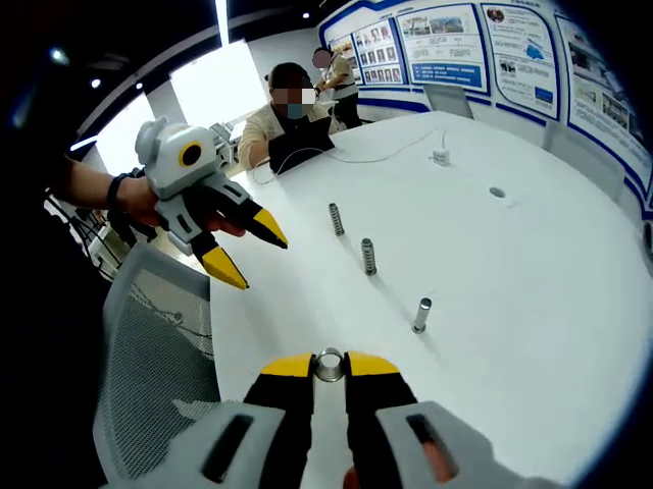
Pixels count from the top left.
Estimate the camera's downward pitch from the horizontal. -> about 42 deg
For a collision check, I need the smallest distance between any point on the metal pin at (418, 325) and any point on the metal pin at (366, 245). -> about 3.6 in
